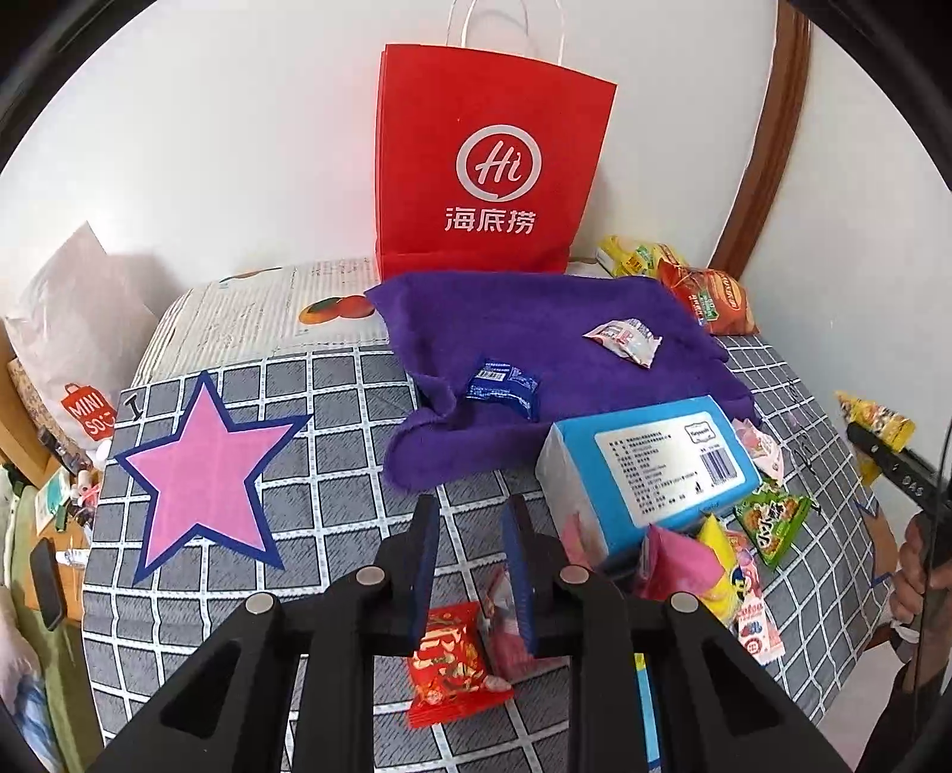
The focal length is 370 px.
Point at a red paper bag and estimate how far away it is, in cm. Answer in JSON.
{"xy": [487, 143], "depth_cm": 26.7}
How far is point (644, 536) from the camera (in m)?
0.171
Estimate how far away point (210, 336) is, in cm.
30.9
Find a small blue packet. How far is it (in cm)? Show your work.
Location: (497, 382)
Edges: (473, 375), (537, 398)
Apparent size = sqrt((537 - 473)^2 + (398 - 375)^2) = 68 px
Real size: about 5.3 cm
Distance from the camera = focal length * real size / apparent size = 370 * 5.3 / 68 = 28.8 cm
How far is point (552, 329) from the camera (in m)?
0.364
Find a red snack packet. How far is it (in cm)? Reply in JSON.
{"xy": [451, 680], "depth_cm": 14.5}
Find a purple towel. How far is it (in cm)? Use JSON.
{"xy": [447, 320], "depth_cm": 34.4}
